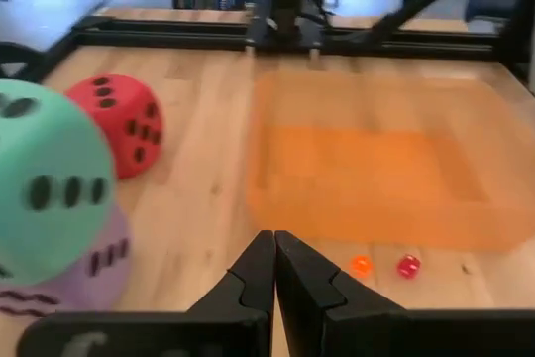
In the image from the wrist camera, what shift lines the gripper up on the small dice located at (114, 98)? A rough figure will do. Answer: Left: 136mm, up: 26mm
Quick one: fingertip distance to the teal cube located at (22, 182)? A rough figure will do. Answer: Approximately 110mm
Advance the TCP 300mm along its approach direction: would it remain short of the small dice located at (114, 98)? Answer: No
